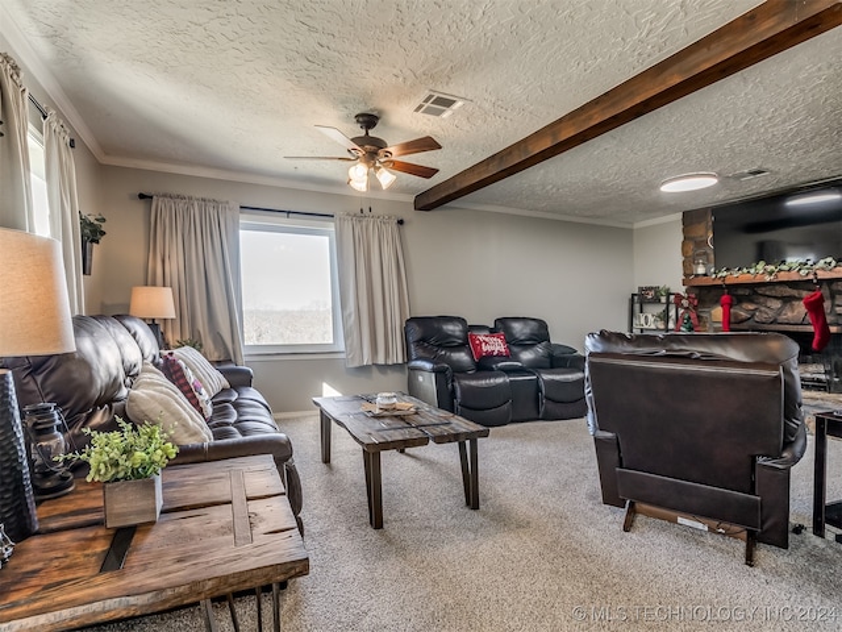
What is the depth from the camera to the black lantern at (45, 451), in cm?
123.0
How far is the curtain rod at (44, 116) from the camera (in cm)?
231.2
